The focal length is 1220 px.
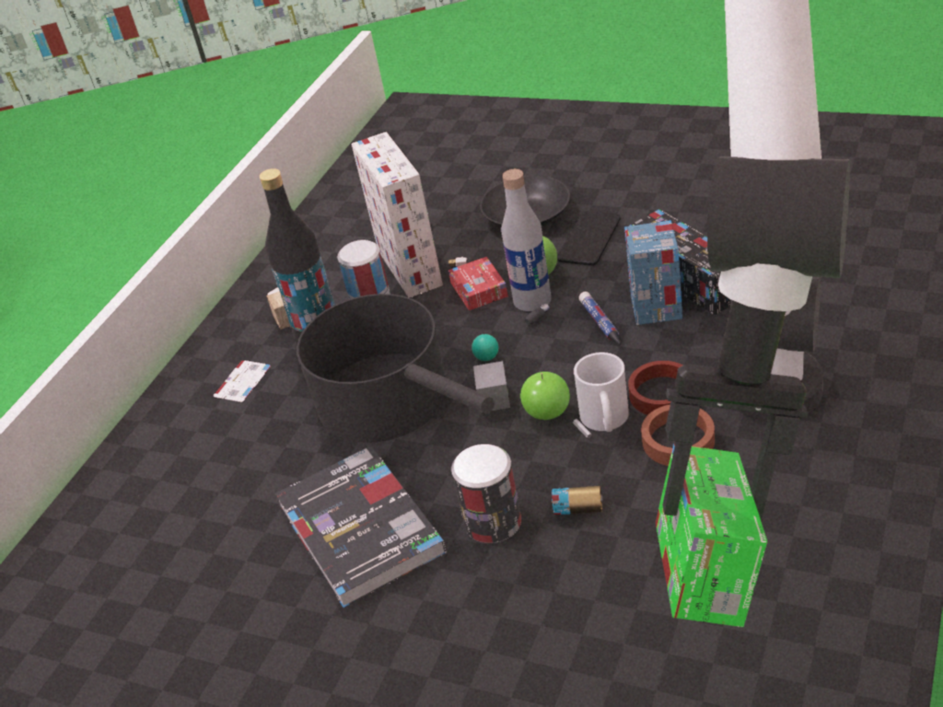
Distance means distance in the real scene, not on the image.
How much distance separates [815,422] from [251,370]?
0.85 meters

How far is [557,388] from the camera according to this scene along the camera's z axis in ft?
5.47

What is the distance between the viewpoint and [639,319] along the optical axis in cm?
182.4

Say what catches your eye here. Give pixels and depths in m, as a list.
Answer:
- mug (604, 398): 1.608 m

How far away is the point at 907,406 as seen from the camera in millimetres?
1612

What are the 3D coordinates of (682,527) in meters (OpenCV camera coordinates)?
(0.191, 0.158, 1.097)

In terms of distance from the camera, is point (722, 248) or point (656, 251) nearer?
point (722, 248)

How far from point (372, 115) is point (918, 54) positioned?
1982 millimetres

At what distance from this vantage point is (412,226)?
190.0cm

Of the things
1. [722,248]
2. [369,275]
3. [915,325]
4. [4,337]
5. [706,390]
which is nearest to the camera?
[722,248]

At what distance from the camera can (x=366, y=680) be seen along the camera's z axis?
4.628 ft

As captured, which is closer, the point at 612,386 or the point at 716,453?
the point at 716,453

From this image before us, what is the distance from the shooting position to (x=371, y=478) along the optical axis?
163.2cm

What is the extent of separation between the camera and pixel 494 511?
150.2 centimetres

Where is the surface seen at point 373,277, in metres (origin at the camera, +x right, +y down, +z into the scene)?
(-0.152, -0.118, 1.881)

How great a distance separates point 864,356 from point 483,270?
23.76 inches

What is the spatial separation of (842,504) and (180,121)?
3.14m

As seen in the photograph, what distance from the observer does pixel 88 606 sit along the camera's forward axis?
5.144 feet
